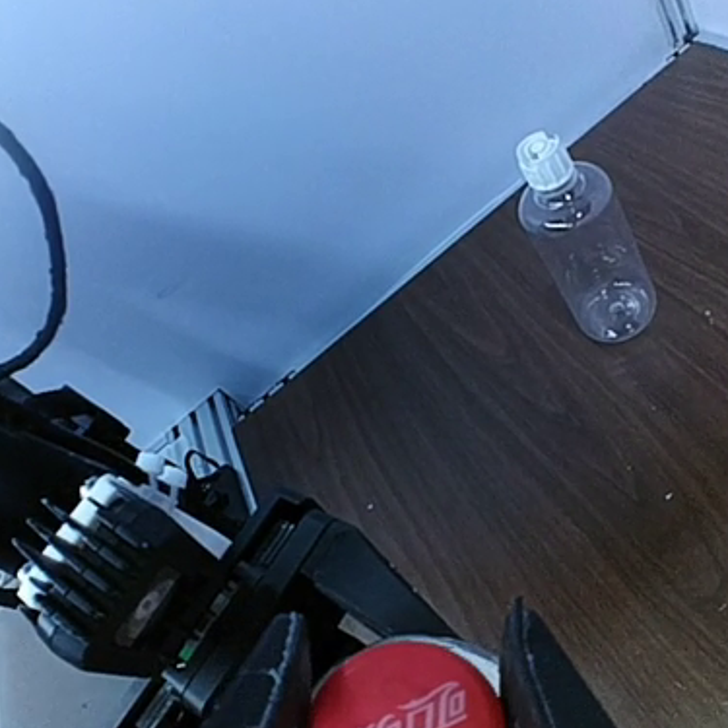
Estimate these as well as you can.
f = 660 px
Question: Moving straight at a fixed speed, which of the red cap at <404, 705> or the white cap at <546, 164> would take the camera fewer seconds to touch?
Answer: the red cap

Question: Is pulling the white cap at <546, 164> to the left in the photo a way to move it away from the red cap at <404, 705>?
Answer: no

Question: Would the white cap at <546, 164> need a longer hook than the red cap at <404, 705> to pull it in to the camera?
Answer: yes

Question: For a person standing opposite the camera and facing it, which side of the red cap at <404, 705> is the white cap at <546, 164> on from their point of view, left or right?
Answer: left

